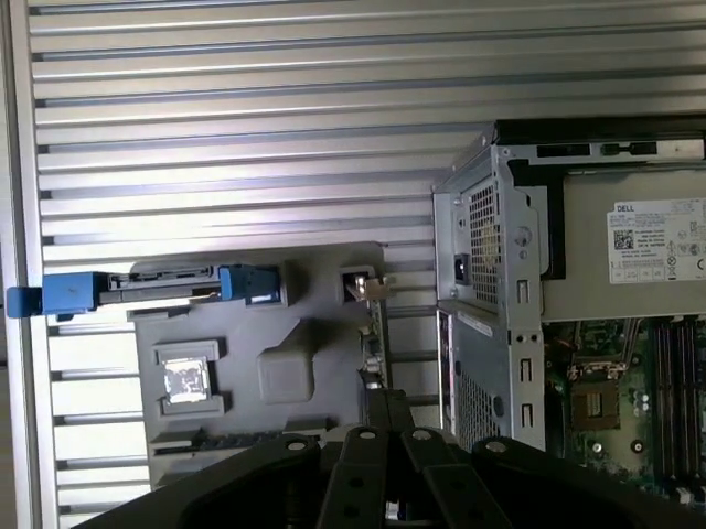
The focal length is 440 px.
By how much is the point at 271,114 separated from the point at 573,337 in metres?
0.316

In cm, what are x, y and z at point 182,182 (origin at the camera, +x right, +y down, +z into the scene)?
(-14.9, -7.5, 37.7)

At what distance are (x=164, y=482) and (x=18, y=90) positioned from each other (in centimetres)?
36.2

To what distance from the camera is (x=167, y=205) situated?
0.378 metres

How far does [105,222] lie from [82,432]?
0.187 metres

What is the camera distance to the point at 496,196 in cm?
21.5

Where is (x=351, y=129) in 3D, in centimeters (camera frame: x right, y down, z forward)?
(-0.2, -12.1, 37.6)

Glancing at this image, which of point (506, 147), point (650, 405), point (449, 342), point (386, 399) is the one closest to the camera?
point (386, 399)

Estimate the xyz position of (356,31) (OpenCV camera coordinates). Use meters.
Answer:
(0.003, -0.205, 0.373)

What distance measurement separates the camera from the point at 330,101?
375 mm

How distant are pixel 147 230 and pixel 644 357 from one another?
17.45 inches

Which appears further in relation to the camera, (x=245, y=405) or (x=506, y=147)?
(x=245, y=405)

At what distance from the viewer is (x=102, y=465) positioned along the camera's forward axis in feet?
1.253

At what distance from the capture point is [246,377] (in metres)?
0.373

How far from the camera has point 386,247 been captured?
379 millimetres

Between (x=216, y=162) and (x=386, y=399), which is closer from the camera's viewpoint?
(x=386, y=399)

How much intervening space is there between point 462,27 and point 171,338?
36.7cm

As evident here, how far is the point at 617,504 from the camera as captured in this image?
0.272 feet

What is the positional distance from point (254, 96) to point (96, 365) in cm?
27.3

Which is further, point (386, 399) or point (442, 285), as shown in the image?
point (442, 285)

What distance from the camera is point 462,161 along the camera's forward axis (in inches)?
10.70

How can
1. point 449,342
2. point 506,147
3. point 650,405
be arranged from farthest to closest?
point 650,405 > point 449,342 > point 506,147

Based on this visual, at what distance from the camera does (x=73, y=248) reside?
14.89 inches
